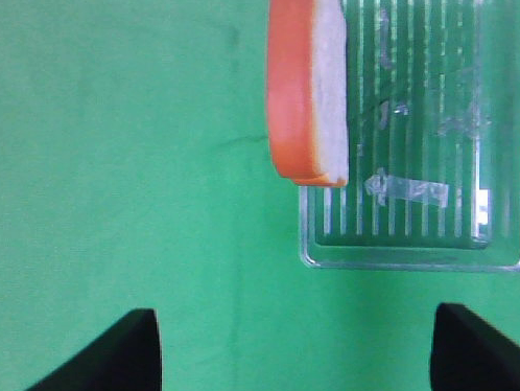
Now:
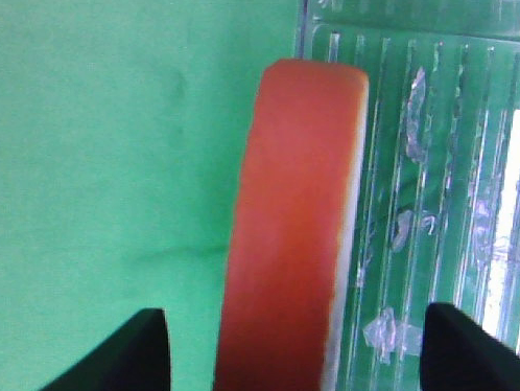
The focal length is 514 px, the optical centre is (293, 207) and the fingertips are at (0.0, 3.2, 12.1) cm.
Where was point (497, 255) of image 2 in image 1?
[449, 127]
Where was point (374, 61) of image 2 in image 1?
[355, 8]
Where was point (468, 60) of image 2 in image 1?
[413, 2]
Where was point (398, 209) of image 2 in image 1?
[380, 102]
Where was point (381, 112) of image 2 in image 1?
[363, 39]
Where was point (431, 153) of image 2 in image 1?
[398, 63]
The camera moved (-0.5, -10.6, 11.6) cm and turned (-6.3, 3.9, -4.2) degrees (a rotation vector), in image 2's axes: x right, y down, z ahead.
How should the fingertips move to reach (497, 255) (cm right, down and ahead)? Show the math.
Same point in image 1: (449, 127)
Lens distortion: small
Corrected for the turn = (449, 127) rotated by (6.3, -3.9, 4.2) degrees = (422, 81)
Parallax in y = 81 - 255 = -174 px
Pixels from centre = 81 - 207 = -126 px
Depth = (focal length · move down - pixels from centre · move ahead) / parallax = (514 · (-10.6) - (-126) · 11.6) / (-174) = (-5448.4 - (-1461.6)) / (-174) = -3986.8 / (-174) = 22.9 cm
Right of the camera = (x - centre x) · depth / focal length = (497 - 293) · 22.9 / 514 = 9.1 cm
Down from the camera = (y - centre y) · depth / focal length = (255 - 207) · 22.9 / 514 = 2.1 cm
From the fingertips = (right, down, depth) - fingertips = (9.1, 2.1, 22.9) - (0.0, 3.2, 12.1) = (9.1, -1.1, 10.8) cm
Between the fingers? no
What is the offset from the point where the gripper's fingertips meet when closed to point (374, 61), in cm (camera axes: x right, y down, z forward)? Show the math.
Same point in image 1: (355, 8)
Lens distortion: small
Corrected for the turn = (355, 8) rotated by (6.3, -3.9, 4.2) degrees = (339, -54)
Parallax in y = -54 - 61 = -115 px
Pixels from centre = -54 - 207 = -261 px
Depth = (focal length · move down - pixels from centre · move ahead) / parallax = (514 · (-10.6) - (-261) · 11.6) / (-115) = (-5448.4 - (-3027.6)) / (-115) = -2420.8 / (-115) = 21.1 cm
Right of the camera = (x - centre x) · depth / focal length = (374 - 293) · 21.1 / 514 = 3.3 cm
Down from the camera = (y - centre y) · depth / focal length = (61 - 207) · 21.1 / 514 = -6.0 cm
From the fingertips = (right, down, depth) - fingertips = (3.3, -6.0, 21.1) - (0.0, 3.2, 12.1) = (3.3, -9.2, 9.0) cm
Between the fingers? no
